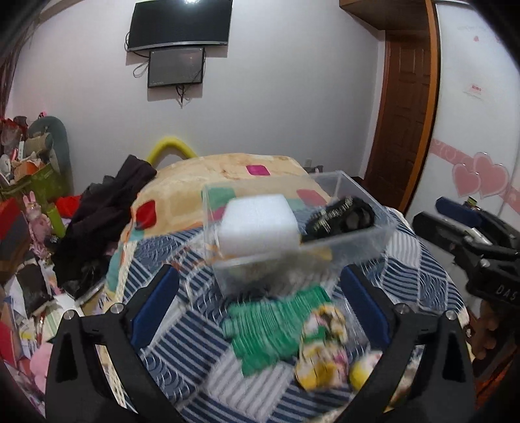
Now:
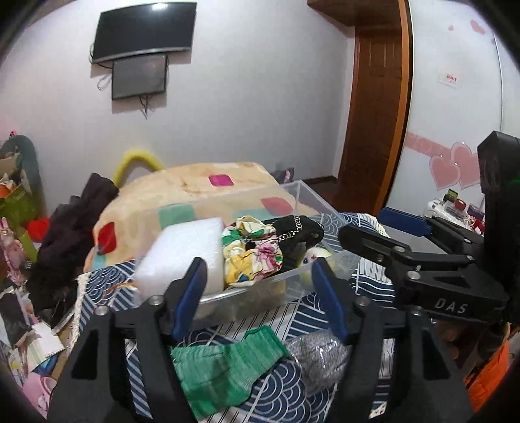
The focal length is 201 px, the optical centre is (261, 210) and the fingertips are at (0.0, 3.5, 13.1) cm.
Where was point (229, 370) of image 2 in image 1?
[284, 324]
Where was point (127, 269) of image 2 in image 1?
[181, 237]
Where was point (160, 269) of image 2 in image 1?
[241, 226]
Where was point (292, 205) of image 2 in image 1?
[325, 198]
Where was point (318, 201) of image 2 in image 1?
[359, 190]
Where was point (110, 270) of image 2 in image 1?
[162, 239]
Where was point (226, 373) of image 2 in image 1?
[281, 327]
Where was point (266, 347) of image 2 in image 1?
[318, 303]
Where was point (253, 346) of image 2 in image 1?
[306, 302]
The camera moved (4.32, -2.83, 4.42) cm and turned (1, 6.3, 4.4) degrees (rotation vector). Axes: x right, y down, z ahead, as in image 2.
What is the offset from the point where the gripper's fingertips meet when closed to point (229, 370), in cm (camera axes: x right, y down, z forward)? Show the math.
Match in image 1: (284, 324)
Lens distortion: too large to triangulate
Estimated depth: about 14.2 cm
Right of the camera: about -3.0 cm
Down from the camera: about 14.9 cm
Offset = (right, down, depth) - fingertips = (-3.0, 14.9, 14.2) - (0.0, 3.5, 13.1) = (-3.0, 11.4, 1.1) cm
Between the fingers? no
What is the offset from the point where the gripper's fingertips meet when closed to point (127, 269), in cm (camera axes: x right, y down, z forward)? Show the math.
Match in image 1: (181, 237)
Lens distortion: too large to triangulate
Estimated depth: about 24.3 cm
Right of the camera: about -20.1 cm
Down from the camera: about 8.8 cm
Offset = (right, down, depth) - fingertips = (-20.1, 8.8, 24.3) - (0.0, 3.5, 13.1) = (-20.1, 5.3, 11.2) cm
Between the fingers? no
